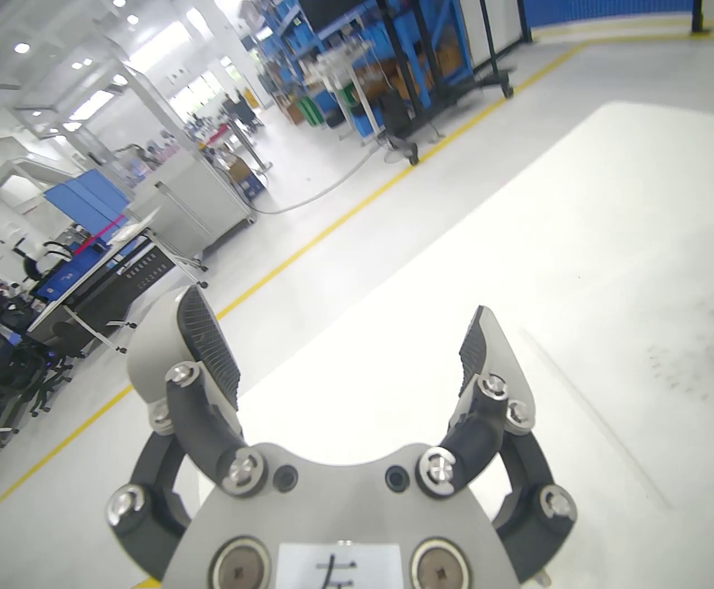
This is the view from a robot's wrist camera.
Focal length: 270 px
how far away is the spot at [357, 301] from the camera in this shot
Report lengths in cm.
~149.5 centimeters

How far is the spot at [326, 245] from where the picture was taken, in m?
~1.994 meters

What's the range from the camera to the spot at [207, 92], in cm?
~555.1 centimeters

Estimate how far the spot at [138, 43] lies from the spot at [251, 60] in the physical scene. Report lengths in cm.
~232.4 centimeters

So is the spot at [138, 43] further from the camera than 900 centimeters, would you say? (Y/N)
N

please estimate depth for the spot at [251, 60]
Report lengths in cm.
~588.3 centimeters

